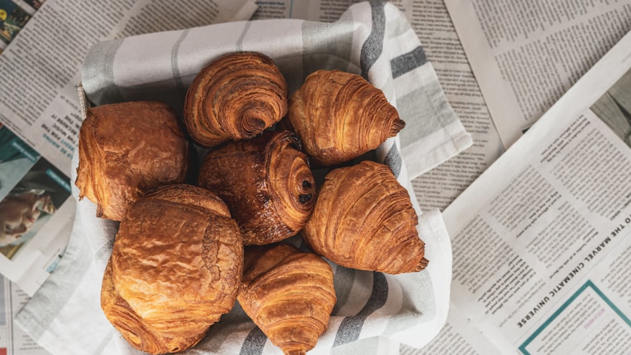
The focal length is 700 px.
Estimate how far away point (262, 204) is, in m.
0.535
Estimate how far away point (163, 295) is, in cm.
48.4
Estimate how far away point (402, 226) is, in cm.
54.3
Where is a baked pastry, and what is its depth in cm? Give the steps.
Pixel: (172, 269)
Opposite edges: (142, 349), (202, 188)
Size in the image = sqrt((202 - 142)^2 + (349 - 188)^2) = 172 px
Actual size: about 12.0 cm
Depth = focal length * actual size / size in the image = 700 * 12.0 / 172 = 48.8 cm
